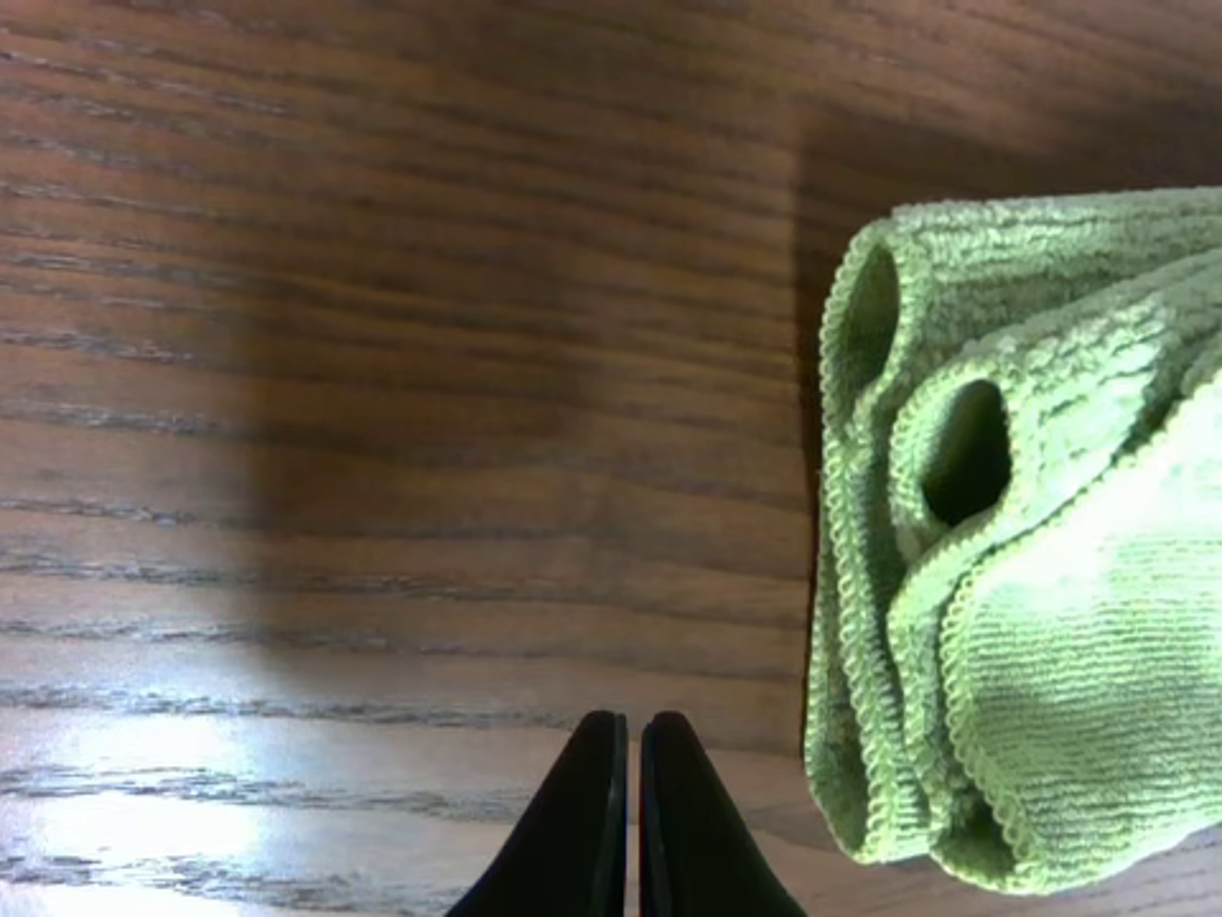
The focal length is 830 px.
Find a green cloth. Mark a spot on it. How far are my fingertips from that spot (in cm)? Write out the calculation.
Where the fingertips would meet: pixel (621, 753), depth ≈ 9.5 cm
Green cloth: pixel (1123, 632), depth ≈ 15.6 cm
Forward = object depth - fingertip depth = 15.6 - 9.5 = 6.1 cm
Right of the fingertips ≈ 9.5 cm
Down from the fingertips ≈ -0.1 cm
Total distance = √(forward² + right² + down²) = √(6.1² + 9.5² + (-0.1)²) = 11.3 cm
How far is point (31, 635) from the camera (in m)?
0.114
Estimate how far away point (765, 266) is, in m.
0.143
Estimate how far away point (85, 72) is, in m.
0.109
